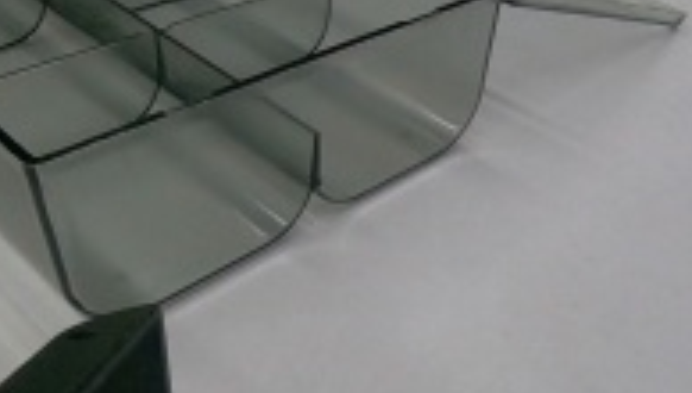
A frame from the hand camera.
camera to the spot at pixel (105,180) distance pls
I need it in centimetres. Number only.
13.8

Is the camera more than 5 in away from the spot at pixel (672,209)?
Yes

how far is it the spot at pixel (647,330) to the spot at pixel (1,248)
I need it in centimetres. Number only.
14.5

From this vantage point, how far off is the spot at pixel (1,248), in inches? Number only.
7.1

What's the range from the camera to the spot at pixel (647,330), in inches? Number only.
6.5

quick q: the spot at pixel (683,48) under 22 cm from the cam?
No

